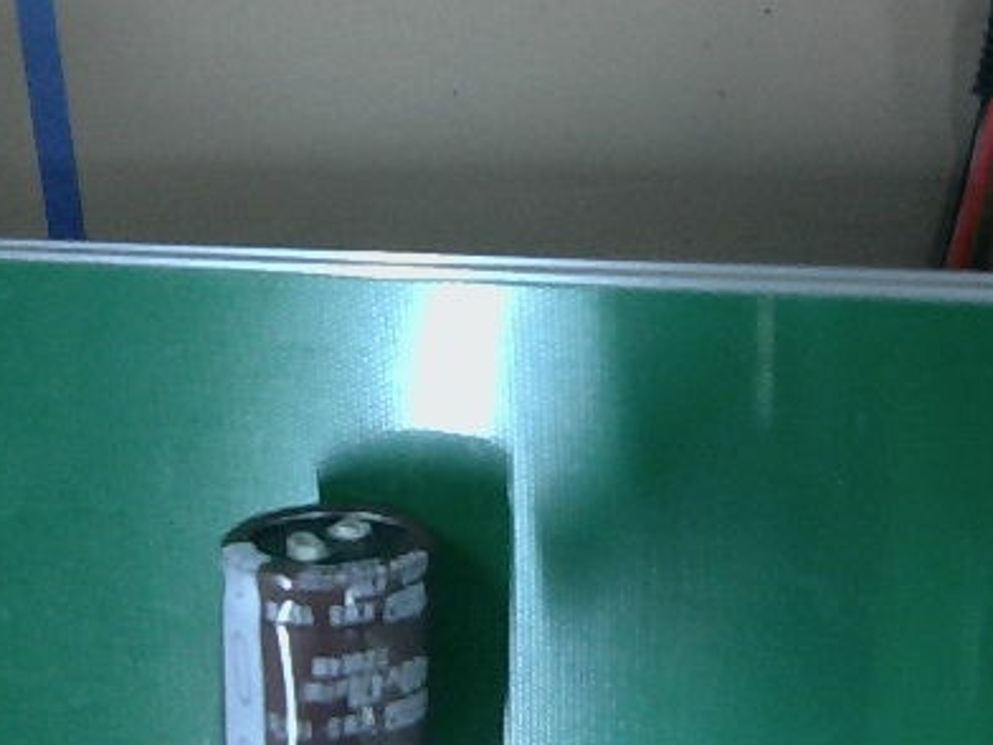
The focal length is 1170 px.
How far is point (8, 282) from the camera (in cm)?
19.5
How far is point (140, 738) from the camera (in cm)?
20.5
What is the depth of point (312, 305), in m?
0.179
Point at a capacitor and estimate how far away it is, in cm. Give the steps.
Location: (322, 584)
Endpoints: (226, 706), (426, 706)
Apparent span = 426 - 226 = 200 px
True span: about 2.9 cm
Distance = focal length * true span / apparent span = 1170 * 2.9 / 200 = 17.0 cm
